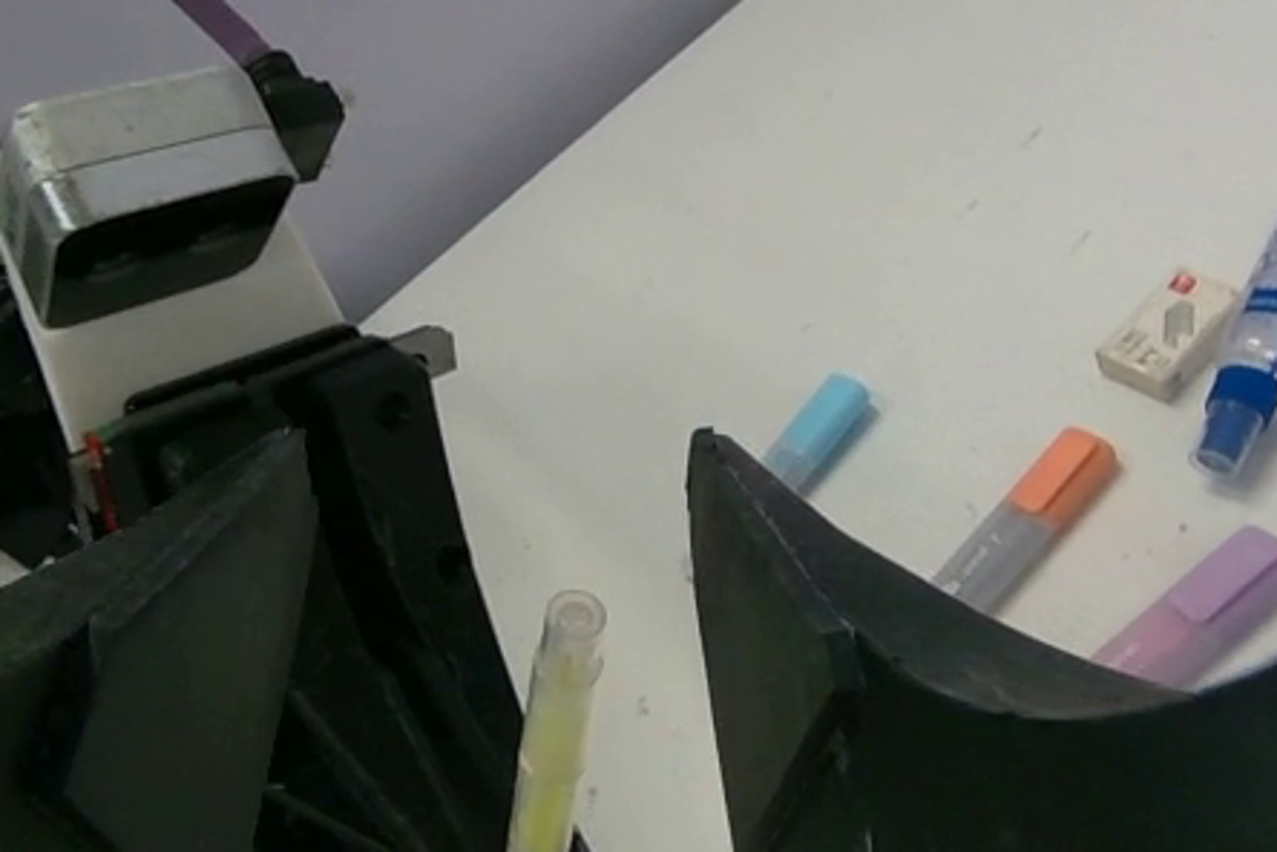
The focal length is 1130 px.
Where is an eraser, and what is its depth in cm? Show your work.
Location: (1163, 343)
Edges: (1127, 384), (1222, 283)
Size in the image = sqrt((1222 - 1127)^2 + (384 - 283)^2) = 139 px
Actual size ≈ 5.7 cm
Depth = focal length * actual size / size in the image = 1130 * 5.7 / 139 = 46.3 cm
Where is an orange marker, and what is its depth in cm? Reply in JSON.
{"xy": [1074, 467], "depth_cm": 43.6}
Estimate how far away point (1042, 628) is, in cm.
41.6
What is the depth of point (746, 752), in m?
0.106
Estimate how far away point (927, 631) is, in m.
0.083
